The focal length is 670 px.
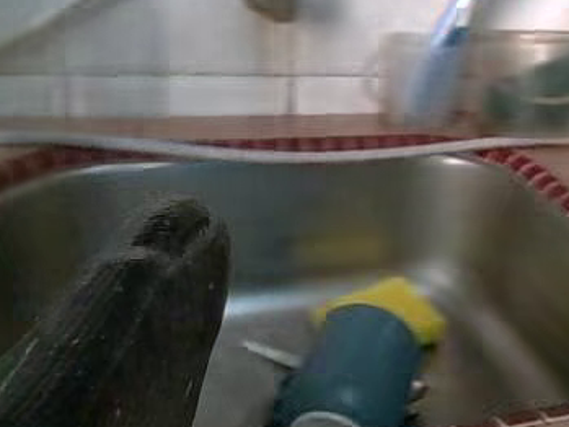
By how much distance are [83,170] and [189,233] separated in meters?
0.44

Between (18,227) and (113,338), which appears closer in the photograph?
(113,338)

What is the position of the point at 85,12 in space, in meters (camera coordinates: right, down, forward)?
(-0.158, -0.163, 0.553)

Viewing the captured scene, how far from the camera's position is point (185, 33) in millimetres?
573

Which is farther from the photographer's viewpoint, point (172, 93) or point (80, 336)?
point (172, 93)

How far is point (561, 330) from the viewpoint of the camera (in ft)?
1.53

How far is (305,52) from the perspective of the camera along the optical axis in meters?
0.60

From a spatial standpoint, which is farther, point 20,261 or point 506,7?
point 506,7

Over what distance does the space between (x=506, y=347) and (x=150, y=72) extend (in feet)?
1.25

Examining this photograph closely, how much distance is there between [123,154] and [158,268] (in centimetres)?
46.4

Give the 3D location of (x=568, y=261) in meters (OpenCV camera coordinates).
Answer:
(0.205, 0.035, 0.455)

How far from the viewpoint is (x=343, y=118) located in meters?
0.61

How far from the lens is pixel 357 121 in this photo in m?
0.60

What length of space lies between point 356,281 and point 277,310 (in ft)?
0.24

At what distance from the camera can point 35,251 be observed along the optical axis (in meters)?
0.49

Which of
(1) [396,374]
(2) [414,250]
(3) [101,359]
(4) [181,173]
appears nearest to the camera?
(3) [101,359]

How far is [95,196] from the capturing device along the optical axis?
1.705ft

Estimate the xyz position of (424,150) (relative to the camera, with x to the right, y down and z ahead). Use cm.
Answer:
(12.0, -5.4, 55.2)

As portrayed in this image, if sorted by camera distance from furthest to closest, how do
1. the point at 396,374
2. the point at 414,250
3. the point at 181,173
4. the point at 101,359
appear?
the point at 414,250, the point at 181,173, the point at 396,374, the point at 101,359

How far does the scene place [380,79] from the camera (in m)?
0.59

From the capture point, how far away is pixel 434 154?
558 mm

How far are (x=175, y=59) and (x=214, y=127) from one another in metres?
0.07

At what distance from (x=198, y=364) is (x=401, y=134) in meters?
0.50
